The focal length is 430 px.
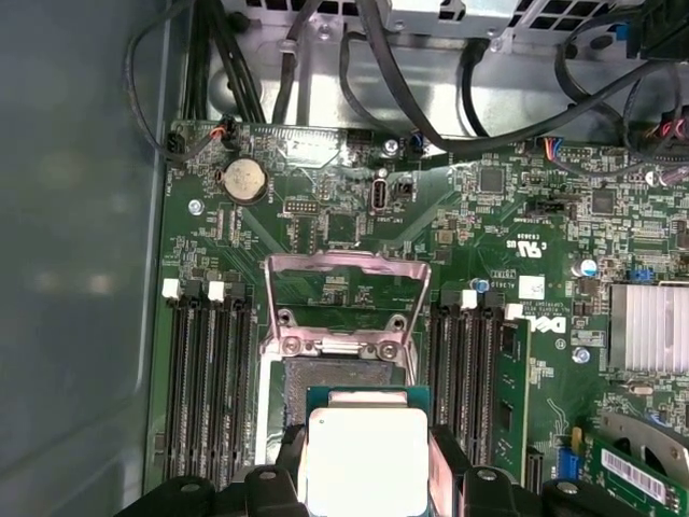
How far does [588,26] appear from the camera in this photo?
0.21 m

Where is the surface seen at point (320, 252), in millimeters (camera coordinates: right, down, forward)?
(-11, -6, 211)

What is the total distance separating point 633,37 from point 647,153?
6.3 centimetres

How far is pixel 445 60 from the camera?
23.1 cm

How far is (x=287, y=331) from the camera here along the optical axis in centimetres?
20.5

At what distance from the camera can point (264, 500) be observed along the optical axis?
9.3 cm

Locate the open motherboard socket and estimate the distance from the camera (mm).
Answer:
[324, 377], 204 mm

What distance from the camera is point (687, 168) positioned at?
211mm

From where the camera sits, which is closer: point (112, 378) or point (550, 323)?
point (112, 378)

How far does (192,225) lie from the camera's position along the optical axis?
0.689 ft

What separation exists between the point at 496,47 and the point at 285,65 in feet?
0.38

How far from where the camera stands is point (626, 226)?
0.710 ft

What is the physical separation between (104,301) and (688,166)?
0.911ft

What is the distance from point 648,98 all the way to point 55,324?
0.29 m

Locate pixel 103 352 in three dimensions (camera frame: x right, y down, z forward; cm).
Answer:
(-9.4, 3.5, 16.7)

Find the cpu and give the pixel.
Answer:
(366, 462)

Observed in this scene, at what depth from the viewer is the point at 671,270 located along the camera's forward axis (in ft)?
0.71

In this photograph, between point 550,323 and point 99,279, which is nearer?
point 99,279

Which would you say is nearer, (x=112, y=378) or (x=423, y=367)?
(x=112, y=378)
